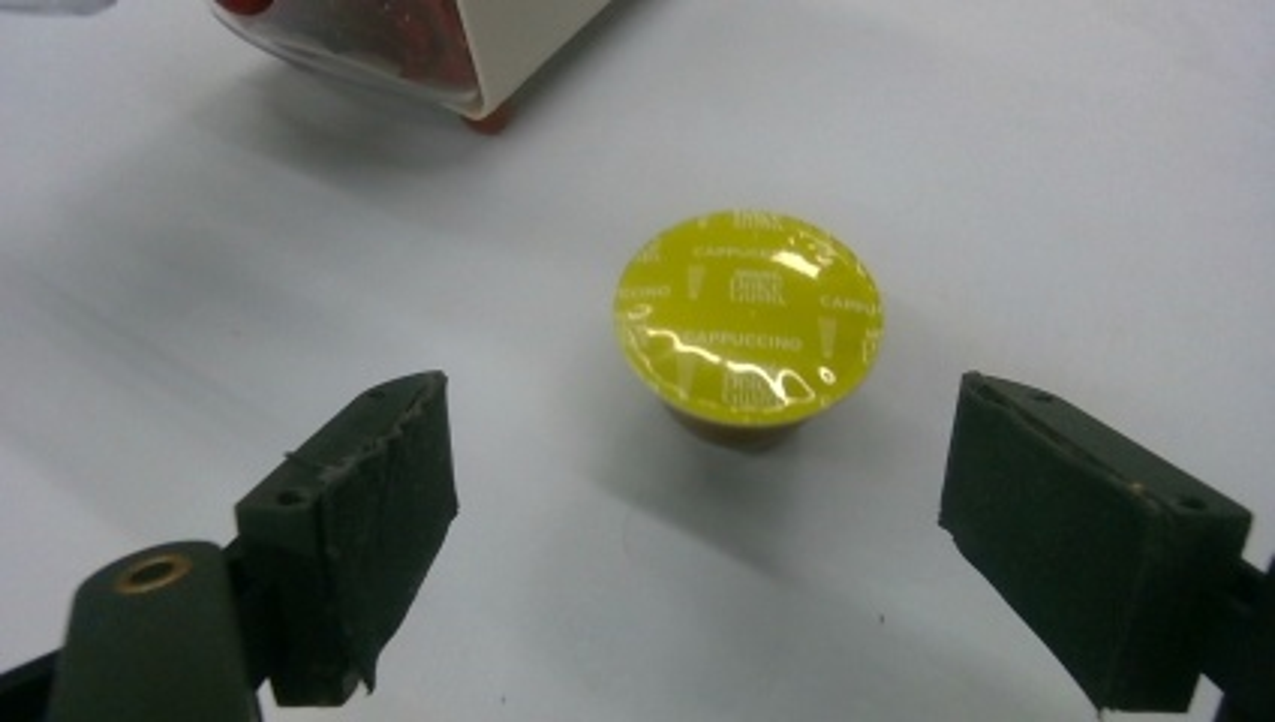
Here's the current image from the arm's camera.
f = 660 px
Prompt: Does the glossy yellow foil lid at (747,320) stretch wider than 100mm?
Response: No.

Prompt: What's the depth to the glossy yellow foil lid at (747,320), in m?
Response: About 0.129m.

